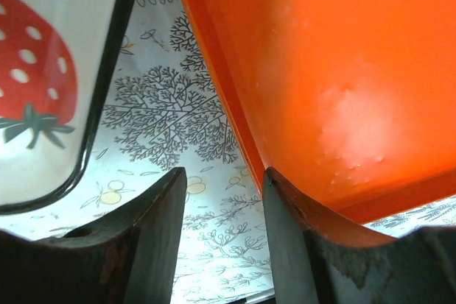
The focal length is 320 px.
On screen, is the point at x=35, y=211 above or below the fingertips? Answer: Below.
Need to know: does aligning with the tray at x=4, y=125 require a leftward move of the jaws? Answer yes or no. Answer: Yes.
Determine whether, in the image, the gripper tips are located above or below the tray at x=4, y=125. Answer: Below.
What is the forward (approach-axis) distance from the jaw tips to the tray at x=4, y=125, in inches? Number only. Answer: 0.2
